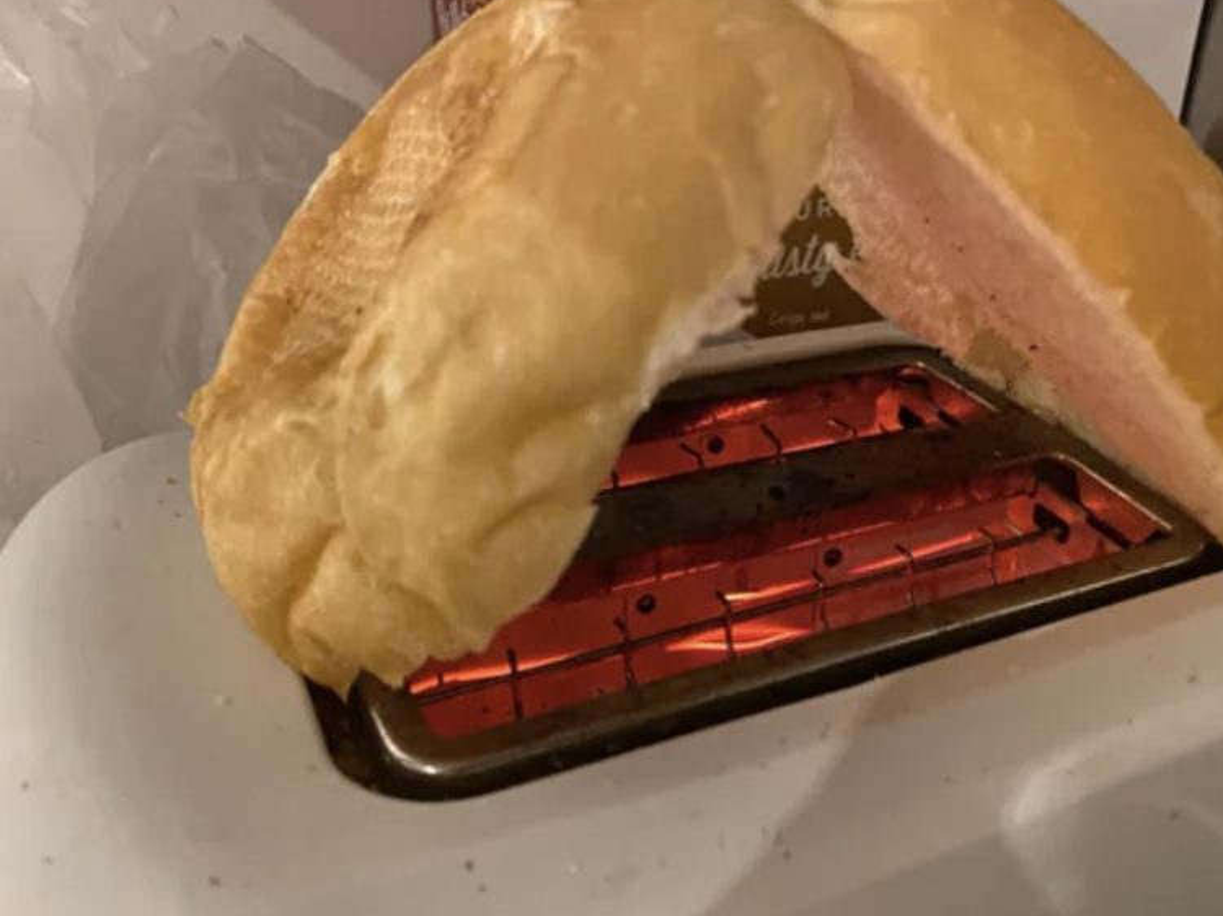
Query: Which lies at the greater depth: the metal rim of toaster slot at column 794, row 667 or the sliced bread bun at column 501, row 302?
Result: Between the metal rim of toaster slot at column 794, row 667 and the sliced bread bun at column 501, row 302, the one lying at greater depth is the metal rim of toaster slot.
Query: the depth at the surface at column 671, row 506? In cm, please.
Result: The surface at column 671, row 506 appears at a camera distance of 38.9 centimeters.
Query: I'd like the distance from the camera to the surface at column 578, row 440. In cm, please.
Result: From where the picture was taken, the surface at column 578, row 440 is about 30.1 centimeters away.
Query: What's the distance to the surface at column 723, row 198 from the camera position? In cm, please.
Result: The distance between the lens and the surface at column 723, row 198 is 30.3 centimeters.
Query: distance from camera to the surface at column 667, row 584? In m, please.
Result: The distance from the camera to the surface at column 667, row 584 is 0.388 meters.
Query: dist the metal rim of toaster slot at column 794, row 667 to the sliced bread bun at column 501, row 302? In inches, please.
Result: Taking depth into account, the metal rim of toaster slot at column 794, row 667 and the sliced bread bun at column 501, row 302 are 3.3 inches apart.
